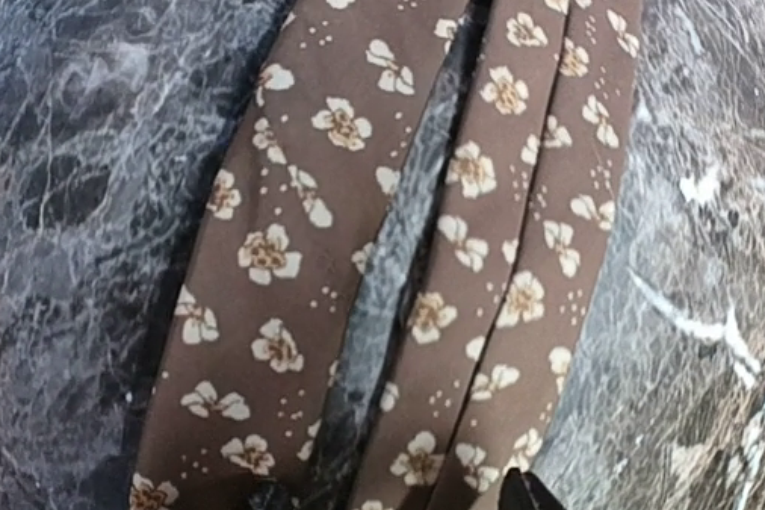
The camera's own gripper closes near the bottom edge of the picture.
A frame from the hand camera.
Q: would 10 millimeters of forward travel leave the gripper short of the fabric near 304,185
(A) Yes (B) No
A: A
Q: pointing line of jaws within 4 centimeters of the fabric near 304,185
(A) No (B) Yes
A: A
